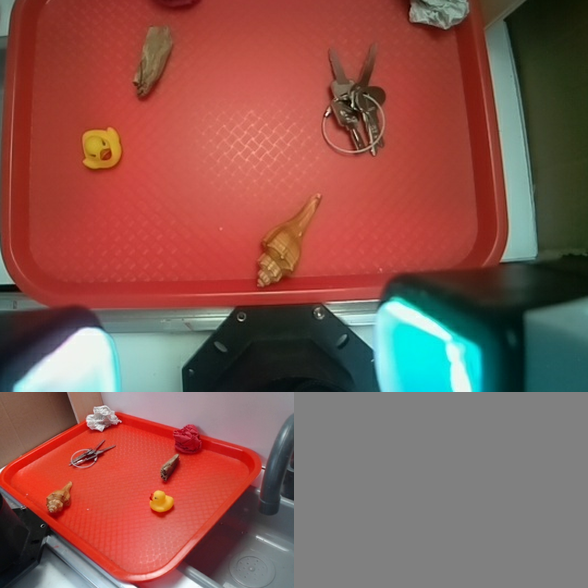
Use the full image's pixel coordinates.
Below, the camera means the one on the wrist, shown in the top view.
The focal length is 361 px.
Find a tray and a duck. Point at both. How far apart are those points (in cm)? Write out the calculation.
Tray: at (226, 162), depth: about 29.7 cm
Duck: at (101, 147), depth: about 28.1 cm
Difference in the image plane: about 9.8 cm
Depth difference = 29.7 - 28.1 = 1.6 cm
Distance = sqrt(difference in the image plane^2 + depth difference^2) = sqrt(9.8^2 + 1.6^2) = 9.9 cm
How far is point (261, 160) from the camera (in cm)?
29.8
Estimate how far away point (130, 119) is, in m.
0.30
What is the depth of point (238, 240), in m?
0.29
